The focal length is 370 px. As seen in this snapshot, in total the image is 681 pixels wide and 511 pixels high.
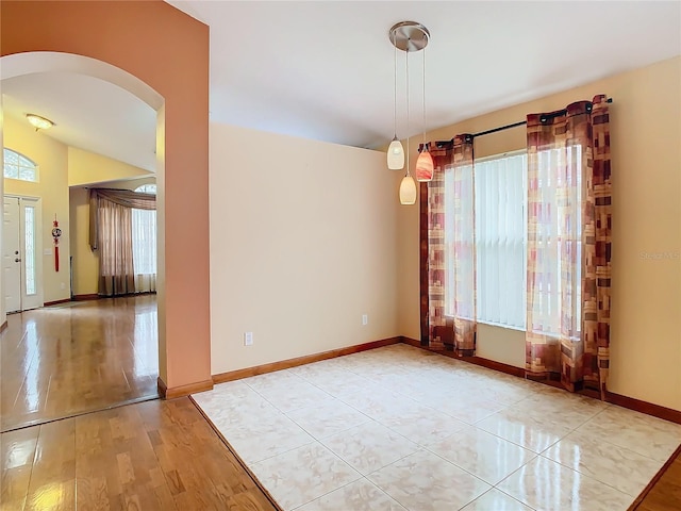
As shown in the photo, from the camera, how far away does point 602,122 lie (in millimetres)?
2789

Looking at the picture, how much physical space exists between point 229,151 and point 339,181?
128cm

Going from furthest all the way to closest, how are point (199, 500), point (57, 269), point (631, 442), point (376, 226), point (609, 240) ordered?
point (57, 269), point (376, 226), point (609, 240), point (631, 442), point (199, 500)

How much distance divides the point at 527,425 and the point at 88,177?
8729 mm

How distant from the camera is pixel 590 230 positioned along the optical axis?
2852mm

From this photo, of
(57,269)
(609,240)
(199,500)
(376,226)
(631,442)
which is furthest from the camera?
(57,269)

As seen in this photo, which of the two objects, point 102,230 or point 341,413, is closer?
point 341,413

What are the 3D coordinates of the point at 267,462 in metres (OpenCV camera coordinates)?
(-0.42, 1.19, 2.11)

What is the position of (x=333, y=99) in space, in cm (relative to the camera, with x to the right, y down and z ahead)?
(-7, -163, 382)

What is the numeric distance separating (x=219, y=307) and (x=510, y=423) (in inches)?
99.7

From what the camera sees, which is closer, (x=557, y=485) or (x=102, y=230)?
(x=557, y=485)

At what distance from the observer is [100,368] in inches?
143

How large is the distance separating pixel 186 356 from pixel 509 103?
3.67 meters

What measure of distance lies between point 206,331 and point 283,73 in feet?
7.94

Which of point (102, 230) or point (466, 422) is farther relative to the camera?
point (102, 230)

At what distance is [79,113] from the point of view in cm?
524

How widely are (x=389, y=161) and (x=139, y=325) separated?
16.2ft

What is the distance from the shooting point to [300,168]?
381 cm

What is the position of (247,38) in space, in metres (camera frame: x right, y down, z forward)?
(-0.76, -1.77, 3.00)

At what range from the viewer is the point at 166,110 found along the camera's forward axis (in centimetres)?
291

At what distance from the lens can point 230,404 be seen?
288cm

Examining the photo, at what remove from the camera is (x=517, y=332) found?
3494 mm

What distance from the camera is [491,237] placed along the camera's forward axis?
3.69 metres
